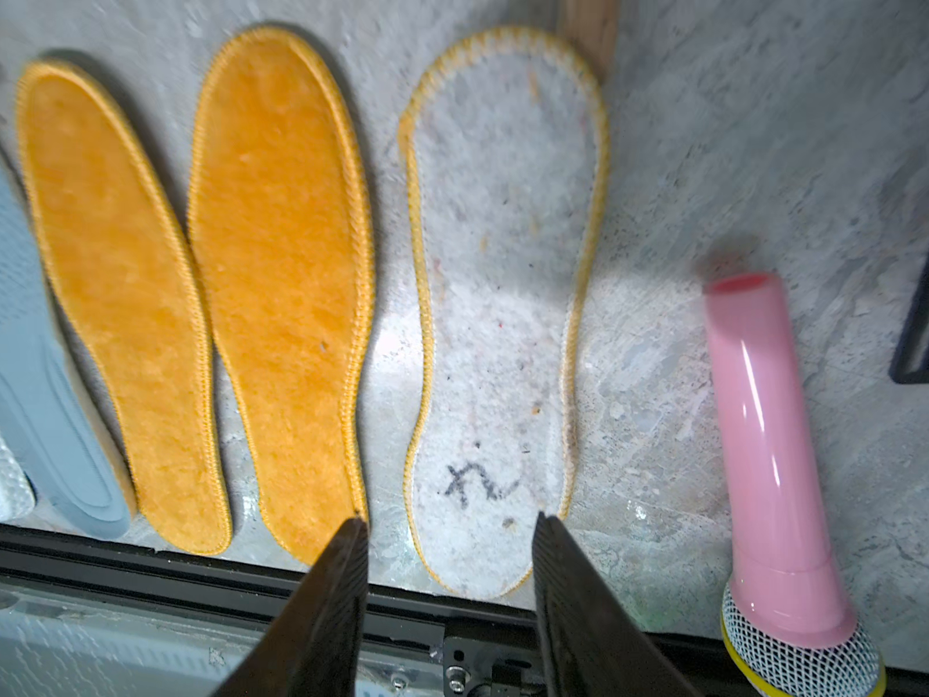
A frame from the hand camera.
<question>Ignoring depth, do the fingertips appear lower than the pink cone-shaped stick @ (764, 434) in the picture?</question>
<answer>Yes</answer>
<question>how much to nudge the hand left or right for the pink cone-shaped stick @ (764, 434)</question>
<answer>Right by 10.9 cm</answer>
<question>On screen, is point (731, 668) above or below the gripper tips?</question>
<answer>Below</answer>
